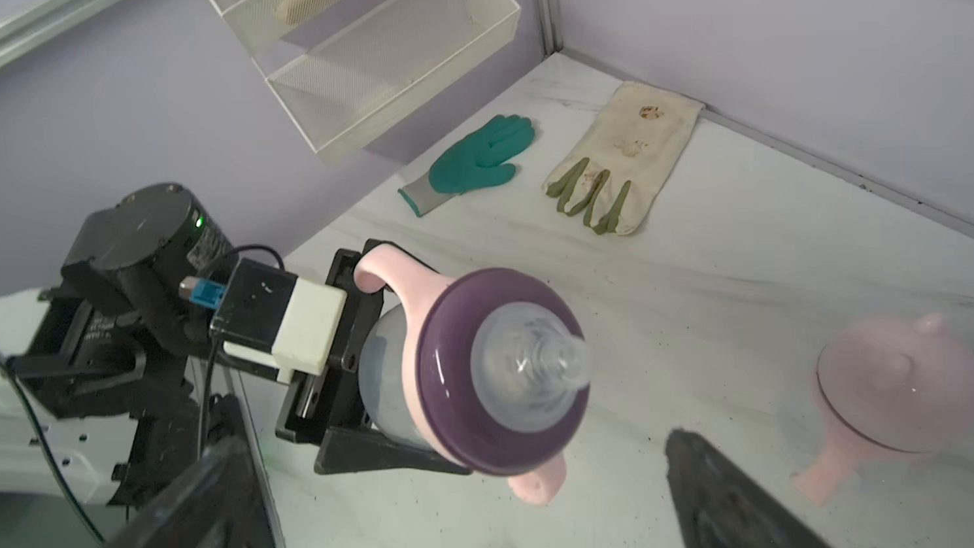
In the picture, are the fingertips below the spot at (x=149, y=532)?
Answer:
no
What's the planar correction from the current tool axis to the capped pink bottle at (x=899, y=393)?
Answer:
right 0.241 m, then down 0.102 m
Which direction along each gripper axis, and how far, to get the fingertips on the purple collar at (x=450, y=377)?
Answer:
left 0.002 m, then down 0.021 m, then forward 0.042 m
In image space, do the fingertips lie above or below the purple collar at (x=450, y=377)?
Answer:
below
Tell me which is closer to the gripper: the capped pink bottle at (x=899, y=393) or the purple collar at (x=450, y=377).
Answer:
the purple collar
